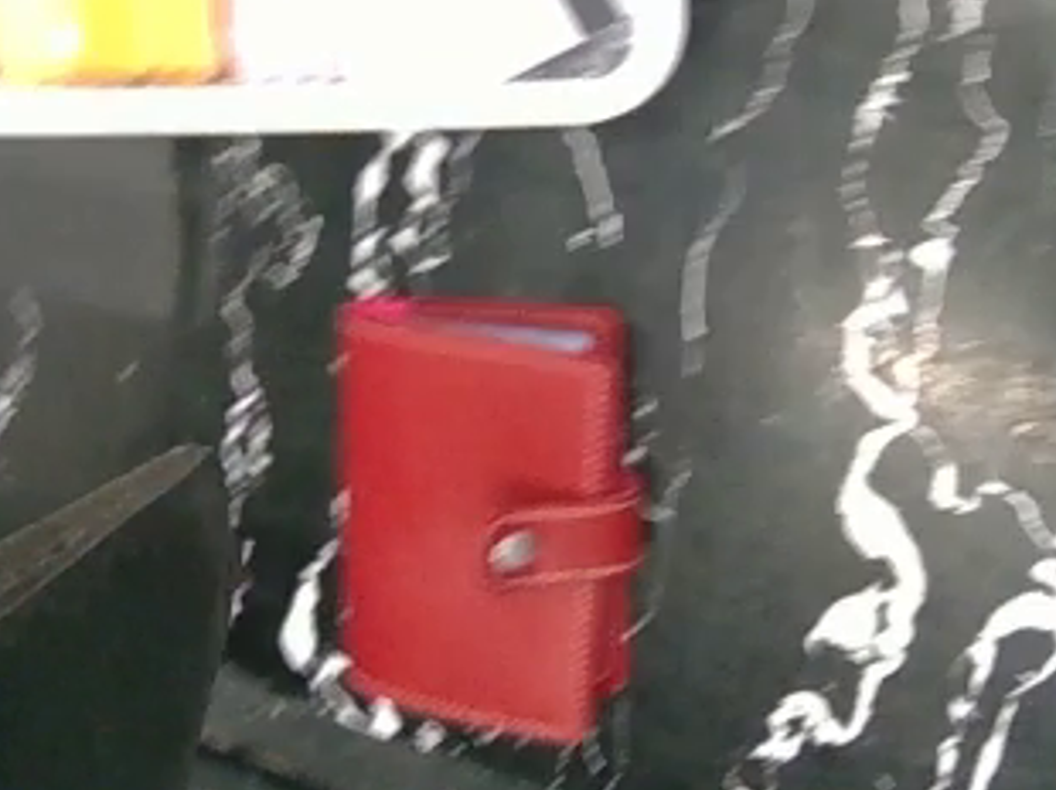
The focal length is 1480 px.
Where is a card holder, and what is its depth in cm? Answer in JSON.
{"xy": [488, 560], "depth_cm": 37.8}
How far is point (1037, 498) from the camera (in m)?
0.358
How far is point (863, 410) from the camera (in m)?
0.365
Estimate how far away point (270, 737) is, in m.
0.441
